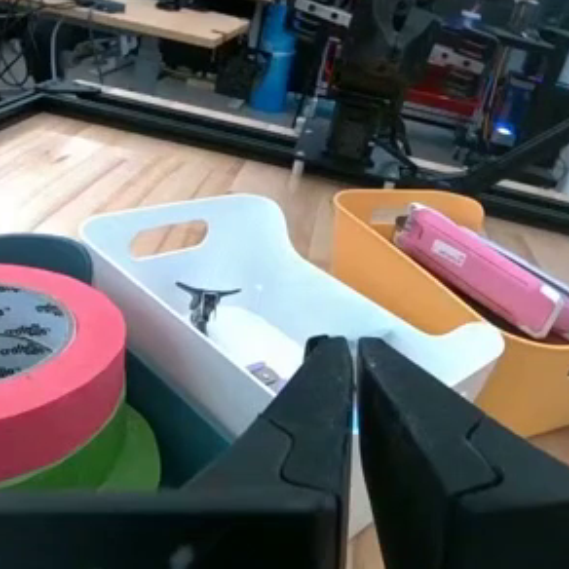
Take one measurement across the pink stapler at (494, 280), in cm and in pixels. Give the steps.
Real size ~ 14.5 cm
Edge pixels: (402, 217), (567, 330)
Apparent size = sqrt((567 - 402)**2 + (330 - 217)**2) = 200 px
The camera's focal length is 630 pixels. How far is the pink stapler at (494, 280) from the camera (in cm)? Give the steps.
Distance = focal length * real size / apparent size = 630 * 14.5 / 200 = 45.7 cm
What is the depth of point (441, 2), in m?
0.558
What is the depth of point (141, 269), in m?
0.361
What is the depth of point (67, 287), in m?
0.272
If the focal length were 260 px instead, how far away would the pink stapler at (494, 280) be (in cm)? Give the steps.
Distance = focal length * real size / apparent size = 260 * 14.5 / 200 = 18.9 cm
